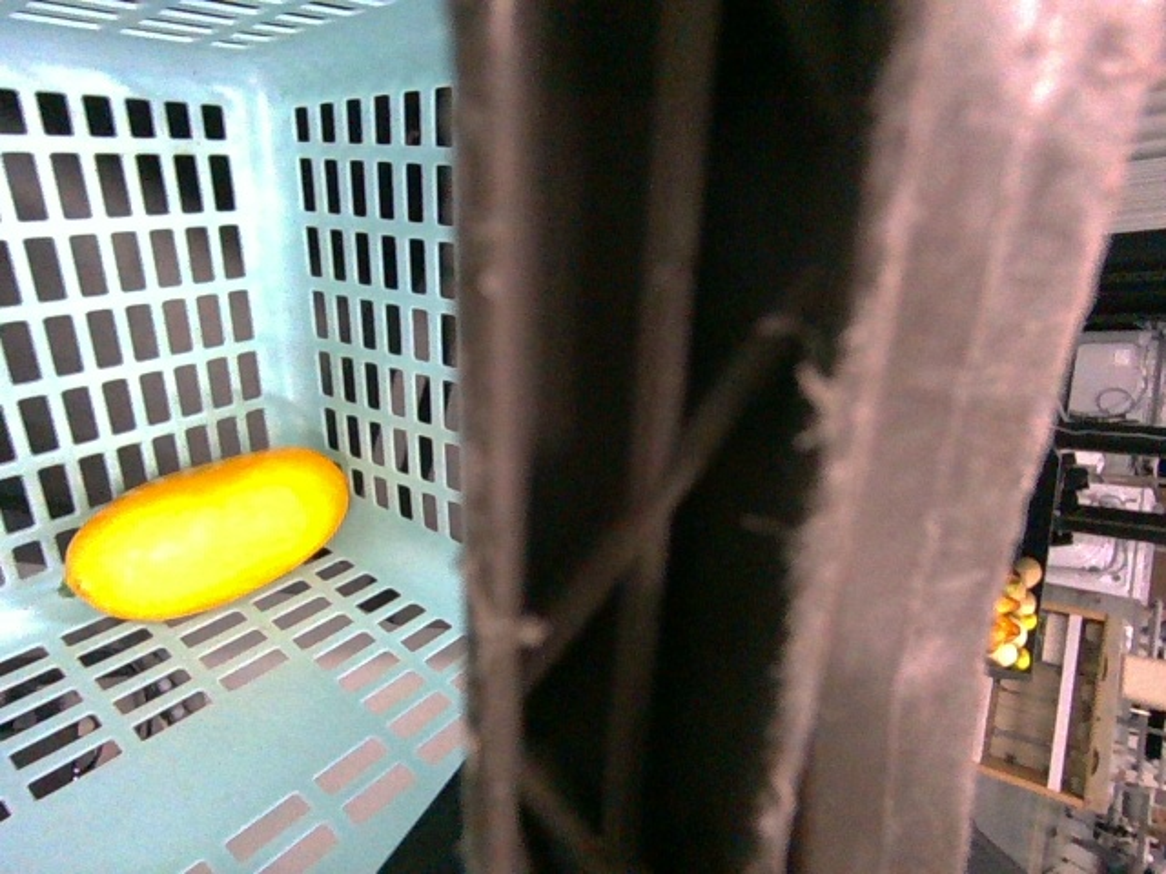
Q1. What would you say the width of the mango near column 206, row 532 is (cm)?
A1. 5.8

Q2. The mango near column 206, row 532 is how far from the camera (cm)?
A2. 29.1

